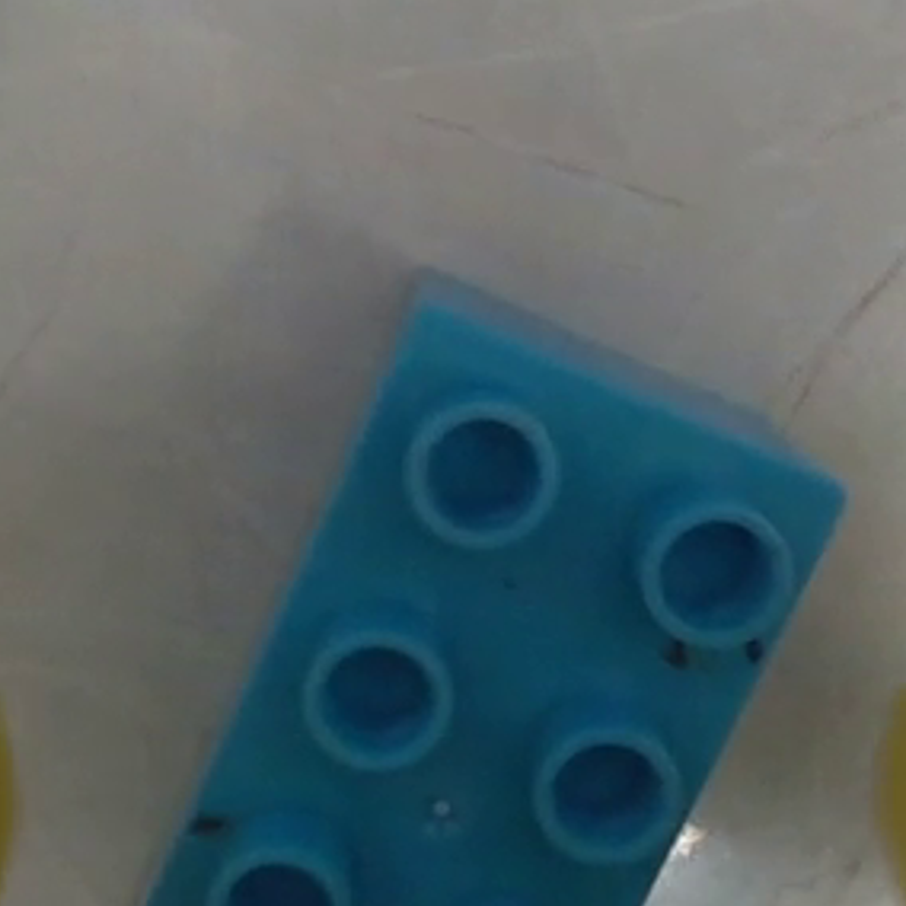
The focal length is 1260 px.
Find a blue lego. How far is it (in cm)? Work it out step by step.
Pixel: (563, 559)
Edge pixels: (263, 656), (671, 838)
Size in pixels = sqrt((671 - 263)^2 + (838 - 656)^2) = 447 px
True size: about 2.9 cm
Depth = focal length * true size / size in pixels = 1260 * 2.9 / 447 = 8.2 cm
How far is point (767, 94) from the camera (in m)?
0.098
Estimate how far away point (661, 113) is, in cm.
9.8
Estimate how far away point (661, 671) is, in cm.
8.4
